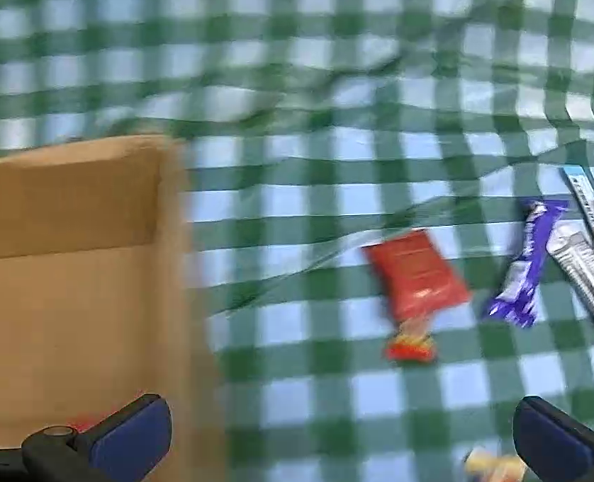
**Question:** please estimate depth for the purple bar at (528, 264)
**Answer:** 36 cm

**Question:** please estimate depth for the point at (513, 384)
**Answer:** 33 cm

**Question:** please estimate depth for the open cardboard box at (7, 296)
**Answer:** 35 cm

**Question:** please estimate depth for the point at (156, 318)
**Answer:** 34 cm

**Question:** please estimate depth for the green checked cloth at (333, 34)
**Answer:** 44 cm

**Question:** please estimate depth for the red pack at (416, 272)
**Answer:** 37 cm

